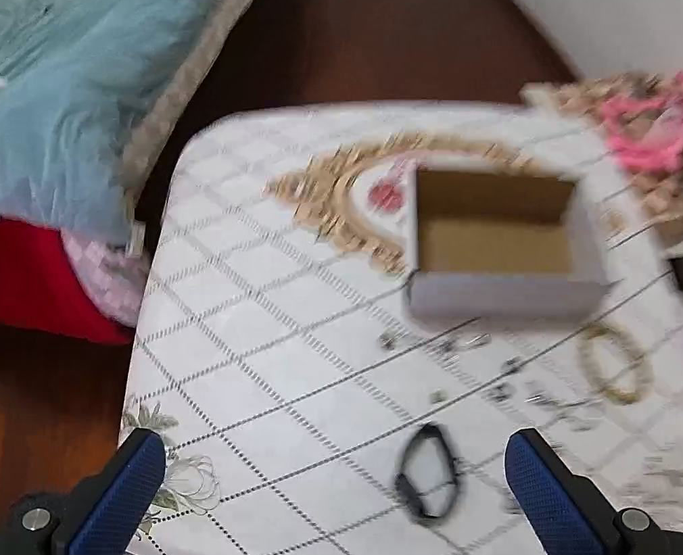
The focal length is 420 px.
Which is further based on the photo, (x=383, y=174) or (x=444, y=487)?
(x=383, y=174)

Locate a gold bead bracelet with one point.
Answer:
(617,362)

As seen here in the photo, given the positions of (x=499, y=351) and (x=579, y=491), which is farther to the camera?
(x=499, y=351)

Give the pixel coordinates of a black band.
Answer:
(427, 476)

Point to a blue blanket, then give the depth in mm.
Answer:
(45,88), 409 mm

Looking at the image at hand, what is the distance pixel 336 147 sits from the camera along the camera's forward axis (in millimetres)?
494

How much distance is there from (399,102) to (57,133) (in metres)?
1.066

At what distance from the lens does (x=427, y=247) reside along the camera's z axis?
40.3cm

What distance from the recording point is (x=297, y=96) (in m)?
1.305

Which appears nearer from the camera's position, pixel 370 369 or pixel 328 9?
pixel 370 369

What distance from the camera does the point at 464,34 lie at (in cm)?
149.2

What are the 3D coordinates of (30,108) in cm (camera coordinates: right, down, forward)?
(-39.7, -23.0, 39.4)

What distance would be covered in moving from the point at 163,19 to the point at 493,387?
0.781m

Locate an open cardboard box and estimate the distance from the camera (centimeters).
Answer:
(498, 243), 39.9 centimeters

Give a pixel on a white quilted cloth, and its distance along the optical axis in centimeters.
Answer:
(295, 365), 35.4 centimeters

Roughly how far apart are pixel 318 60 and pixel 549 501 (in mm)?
1611

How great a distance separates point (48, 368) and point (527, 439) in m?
1.134

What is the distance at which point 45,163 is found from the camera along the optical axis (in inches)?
15.50

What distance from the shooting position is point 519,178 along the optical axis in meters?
0.363

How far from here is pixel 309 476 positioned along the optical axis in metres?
0.303

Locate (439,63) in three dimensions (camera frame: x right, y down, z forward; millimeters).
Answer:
(363, -796, 1361)

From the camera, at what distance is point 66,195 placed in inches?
16.24
